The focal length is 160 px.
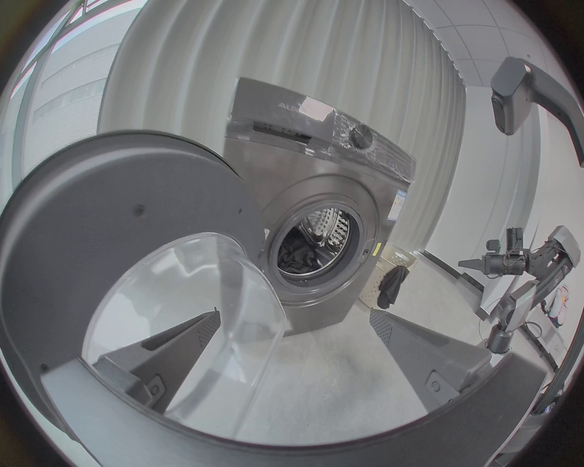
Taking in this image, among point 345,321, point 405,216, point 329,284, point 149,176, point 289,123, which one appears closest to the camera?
point 149,176

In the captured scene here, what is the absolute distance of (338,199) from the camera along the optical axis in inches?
15.93

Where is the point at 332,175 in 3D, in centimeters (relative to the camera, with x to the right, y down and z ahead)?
(10.0, -13.7, 36.3)

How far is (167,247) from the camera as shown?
0.351 ft

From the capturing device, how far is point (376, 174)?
39.4cm

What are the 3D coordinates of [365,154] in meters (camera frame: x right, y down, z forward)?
(0.183, -0.194, 0.348)

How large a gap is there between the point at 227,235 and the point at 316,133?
0.263 m

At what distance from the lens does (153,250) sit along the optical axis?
0.092 meters

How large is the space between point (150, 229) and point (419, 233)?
2419mm

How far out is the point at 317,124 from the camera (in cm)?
28.3

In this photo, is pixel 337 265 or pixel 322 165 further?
pixel 337 265

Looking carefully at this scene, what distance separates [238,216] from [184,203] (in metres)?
0.091

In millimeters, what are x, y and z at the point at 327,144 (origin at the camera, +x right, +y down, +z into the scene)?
(78, -190, 310)

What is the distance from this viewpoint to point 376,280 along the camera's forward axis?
85.3 cm

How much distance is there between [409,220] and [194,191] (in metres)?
2.002

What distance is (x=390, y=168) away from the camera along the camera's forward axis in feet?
1.292

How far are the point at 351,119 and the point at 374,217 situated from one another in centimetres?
30.8

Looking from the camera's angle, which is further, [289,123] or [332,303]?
[332,303]

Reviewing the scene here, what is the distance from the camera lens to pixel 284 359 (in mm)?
544

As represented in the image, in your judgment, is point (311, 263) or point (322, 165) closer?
point (322, 165)

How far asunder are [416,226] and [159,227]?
2246 millimetres

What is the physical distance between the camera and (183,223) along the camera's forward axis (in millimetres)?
115

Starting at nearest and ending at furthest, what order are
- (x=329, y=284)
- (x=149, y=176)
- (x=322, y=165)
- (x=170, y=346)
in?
(x=170, y=346) → (x=149, y=176) → (x=322, y=165) → (x=329, y=284)
